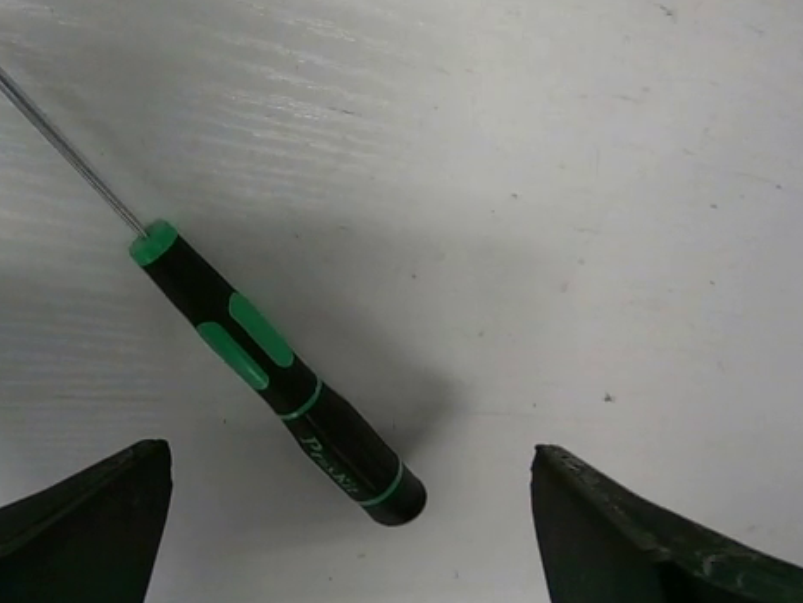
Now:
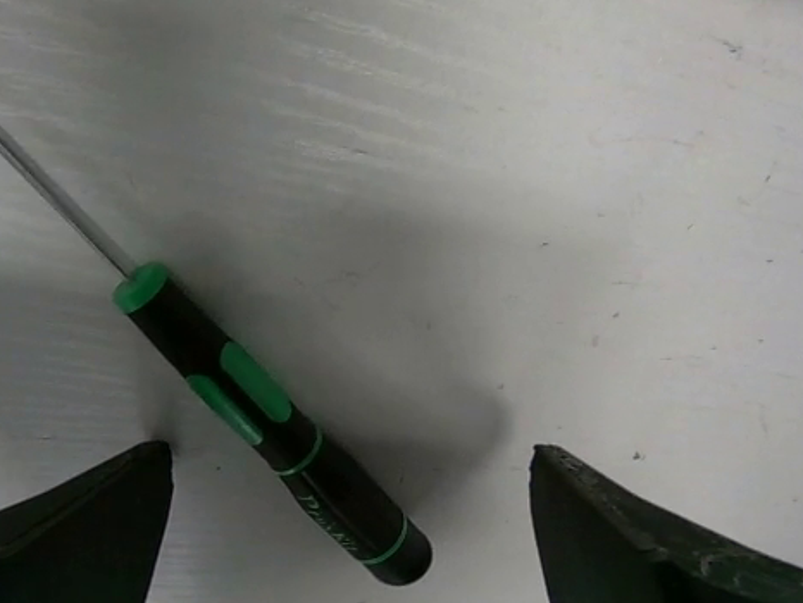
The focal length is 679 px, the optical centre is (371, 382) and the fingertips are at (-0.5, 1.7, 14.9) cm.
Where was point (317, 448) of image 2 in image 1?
[318, 393]
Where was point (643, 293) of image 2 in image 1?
[604, 239]
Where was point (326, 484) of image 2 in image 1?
[327, 426]
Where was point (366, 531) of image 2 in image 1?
[365, 472]
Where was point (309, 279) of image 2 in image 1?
[303, 234]
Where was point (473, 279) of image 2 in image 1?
[451, 230]
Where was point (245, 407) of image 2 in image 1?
[252, 352]
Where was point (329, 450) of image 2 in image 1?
[328, 394]
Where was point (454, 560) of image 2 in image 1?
[446, 507]
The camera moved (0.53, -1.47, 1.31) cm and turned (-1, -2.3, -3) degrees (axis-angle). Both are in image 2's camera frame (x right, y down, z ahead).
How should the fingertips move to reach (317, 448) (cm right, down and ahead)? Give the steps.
In image 1: (318, 393)
Lens distortion: small
With the camera's turn undone = (318, 393) rotated by (1, 2.3, 3) degrees = (345, 379)
Disparity in y = 379 - 448 = -69 px
Pixels from centre = 379 - 382 = -3 px
Depth = (focal length * move down - pixels from centre * move ahead) / disparity = (679 * (-1.47) - (-3) * 1.31) / (-69) = (-998.13 - (-3.93)) / (-69) = -994.2 / (-69) = 14.4 cm
Right of the camera = (x - centre x) * depth / focal length = (317 - 371) * 14.4 / 679 = -1.1 cm
Down from the camera = (y - centre y) * depth / focal length = (448 - 382) * 14.4 / 679 = 1.4 cm
From the fingertips = (right, down, depth) - fingertips = (-1.1, 1.4, 14.4) - (-0.5, 1.7, 14.9) = (-0.6, -0.3, -0.5) cm
Would the fingertips close on that exact spot? yes
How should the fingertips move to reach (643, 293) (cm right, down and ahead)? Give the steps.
In image 1: (604, 239)
Lens distortion: small
With the camera's turn undone = (604, 239) rotated by (1, 2.3, 3) degrees = (644, 238)
Disparity in y = 238 - 293 = -55 px
Pixels from centre = 238 - 382 = -144 px
Depth = (focal length * move down - pixels from centre * move ahead) / disparity = (679 * (-1.47) - (-144) * 1.31) / (-55) = (-998.13 - (-188.64)) / (-55) = -809.49 / (-55) = 14.7 cm
Right of the camera = (x - centre x) * depth / focal length = (643 - 371) * 14.7 / 679 = 5.9 cm
Down from the camera = (y - centre y) * depth / focal length = (293 - 382) * 14.7 / 679 = -1.9 cm
From the fingertips = (right, down, depth) - fingertips = (5.9, -1.9, 14.7) - (-0.5, 1.7, 14.9) = (6.4, -3.6, -0.2) cm
Would the fingertips close on that exact spot? no
